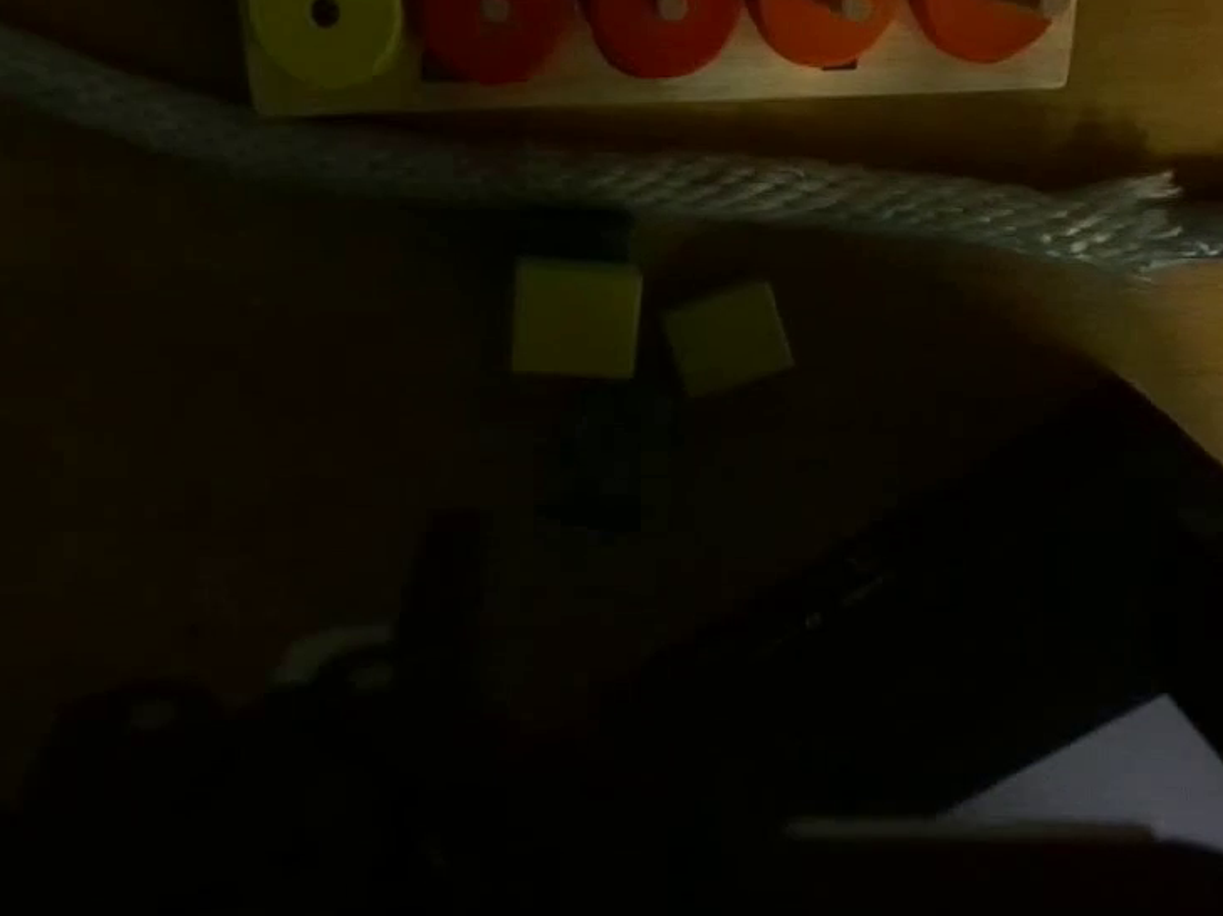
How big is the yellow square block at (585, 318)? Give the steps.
Physical size ≈ 3.3 cm
Edges: (514, 314), (638, 322)
Size in pixels = sqrt((638 - 514)^2 + (322 - 314)^2) = 124 px
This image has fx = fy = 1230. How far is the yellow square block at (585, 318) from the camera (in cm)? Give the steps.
Depth = focal length * physical size / size in pixels = 1230 * 3.3 / 124 = 32.7 cm
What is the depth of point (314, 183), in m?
0.331
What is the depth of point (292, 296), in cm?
35.5
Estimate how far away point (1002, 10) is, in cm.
30.8
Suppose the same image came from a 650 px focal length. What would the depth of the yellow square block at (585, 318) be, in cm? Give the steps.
Depth = focal length * physical size / size in pixels = 650 * 3.3 / 124 = 17.3 cm
